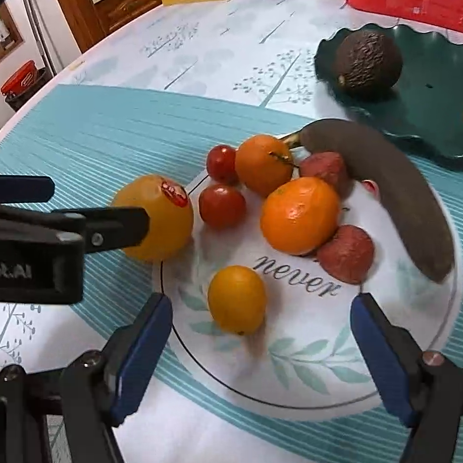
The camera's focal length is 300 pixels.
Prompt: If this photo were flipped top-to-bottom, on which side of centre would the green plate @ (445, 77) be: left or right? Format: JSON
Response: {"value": "right"}

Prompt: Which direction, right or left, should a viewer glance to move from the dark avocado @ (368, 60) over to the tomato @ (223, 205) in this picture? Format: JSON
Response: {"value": "left"}

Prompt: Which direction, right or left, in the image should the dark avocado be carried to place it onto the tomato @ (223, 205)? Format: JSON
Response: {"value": "left"}

